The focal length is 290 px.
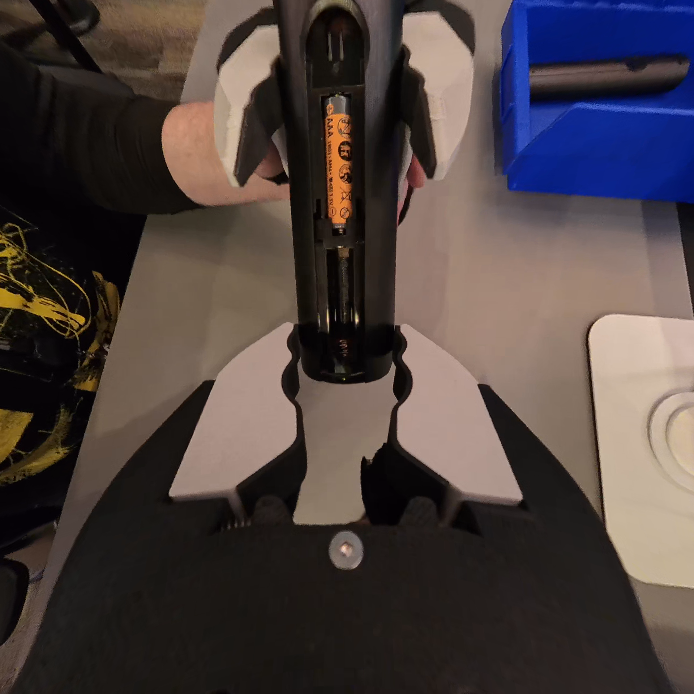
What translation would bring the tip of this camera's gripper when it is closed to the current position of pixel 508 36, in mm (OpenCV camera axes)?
(174, -325, 169)

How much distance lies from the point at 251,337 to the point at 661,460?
1.262 ft

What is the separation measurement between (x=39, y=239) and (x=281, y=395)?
350 mm

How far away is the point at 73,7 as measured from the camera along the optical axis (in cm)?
142.3

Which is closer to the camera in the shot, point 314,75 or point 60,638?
point 60,638

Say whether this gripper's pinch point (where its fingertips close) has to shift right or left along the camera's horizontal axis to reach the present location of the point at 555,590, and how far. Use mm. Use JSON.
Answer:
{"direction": "right", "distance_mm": 35}

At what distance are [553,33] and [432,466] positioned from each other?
514 millimetres

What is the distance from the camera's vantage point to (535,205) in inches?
12.53

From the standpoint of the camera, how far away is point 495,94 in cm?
35.2

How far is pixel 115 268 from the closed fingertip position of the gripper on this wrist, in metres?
0.366

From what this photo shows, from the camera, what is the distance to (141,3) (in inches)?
58.05

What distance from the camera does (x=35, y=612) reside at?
24.2 centimetres

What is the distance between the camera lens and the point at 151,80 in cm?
136.3

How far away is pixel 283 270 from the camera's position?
0.308m

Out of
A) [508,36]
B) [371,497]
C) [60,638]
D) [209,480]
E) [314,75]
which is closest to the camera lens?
[60,638]

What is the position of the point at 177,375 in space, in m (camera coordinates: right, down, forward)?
(-0.166, 0.027, 0.285)

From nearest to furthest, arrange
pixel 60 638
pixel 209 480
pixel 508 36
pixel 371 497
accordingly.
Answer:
pixel 60 638 → pixel 209 480 → pixel 371 497 → pixel 508 36

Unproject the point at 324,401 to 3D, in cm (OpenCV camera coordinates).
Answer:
(-2.1, 5.2, 27.7)

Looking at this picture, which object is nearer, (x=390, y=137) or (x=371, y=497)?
(x=390, y=137)

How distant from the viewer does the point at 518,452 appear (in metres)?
0.071

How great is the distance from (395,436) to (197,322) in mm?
281

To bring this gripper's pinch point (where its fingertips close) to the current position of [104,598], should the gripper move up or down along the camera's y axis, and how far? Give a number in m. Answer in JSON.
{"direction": "down", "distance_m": 0.049}

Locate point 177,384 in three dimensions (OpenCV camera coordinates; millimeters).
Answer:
(-165, 36, 283)

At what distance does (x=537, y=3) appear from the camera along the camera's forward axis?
311 millimetres

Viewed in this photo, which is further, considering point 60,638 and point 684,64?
point 684,64

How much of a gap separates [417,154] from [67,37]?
0.802 meters

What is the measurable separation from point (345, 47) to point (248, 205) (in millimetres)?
264
